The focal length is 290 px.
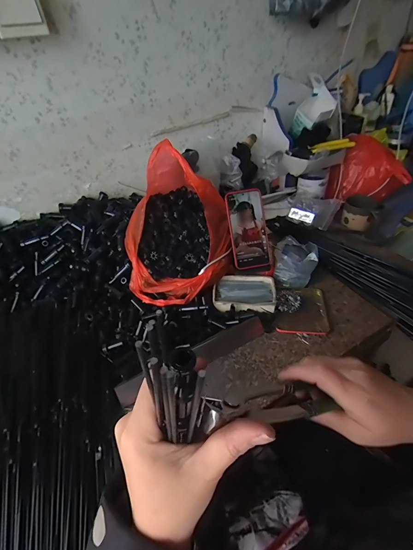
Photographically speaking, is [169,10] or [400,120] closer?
[169,10]

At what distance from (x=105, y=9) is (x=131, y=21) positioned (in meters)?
0.057

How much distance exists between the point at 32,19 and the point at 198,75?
0.385 metres

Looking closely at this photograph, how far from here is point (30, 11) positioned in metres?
0.515

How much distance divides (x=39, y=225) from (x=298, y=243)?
635 mm

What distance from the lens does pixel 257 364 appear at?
1.683 feet

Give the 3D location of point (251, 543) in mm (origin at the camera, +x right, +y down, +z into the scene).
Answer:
(138, 815, 870)

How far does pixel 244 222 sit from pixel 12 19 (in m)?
0.556

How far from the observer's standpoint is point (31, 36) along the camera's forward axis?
0.538 meters

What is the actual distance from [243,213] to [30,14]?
52.6cm

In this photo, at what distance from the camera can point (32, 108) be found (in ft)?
2.051

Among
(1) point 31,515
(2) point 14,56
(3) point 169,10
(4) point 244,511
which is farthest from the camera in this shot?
(4) point 244,511

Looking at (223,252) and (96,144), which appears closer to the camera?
(223,252)

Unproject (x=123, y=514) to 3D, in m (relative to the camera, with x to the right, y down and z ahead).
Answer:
(-0.055, 0.159, 0.191)

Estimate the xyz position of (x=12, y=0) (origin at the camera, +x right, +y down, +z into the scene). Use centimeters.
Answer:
(-33.8, -47.8, 49.9)

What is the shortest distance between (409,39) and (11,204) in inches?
52.95

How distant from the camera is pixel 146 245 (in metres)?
0.603

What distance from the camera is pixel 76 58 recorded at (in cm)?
61.7

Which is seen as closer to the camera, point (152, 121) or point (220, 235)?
point (220, 235)

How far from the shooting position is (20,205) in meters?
0.720

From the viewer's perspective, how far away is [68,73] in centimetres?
62.1

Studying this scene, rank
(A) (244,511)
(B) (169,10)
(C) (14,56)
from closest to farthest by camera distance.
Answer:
1. (C) (14,56)
2. (B) (169,10)
3. (A) (244,511)

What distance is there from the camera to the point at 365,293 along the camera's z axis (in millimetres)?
611
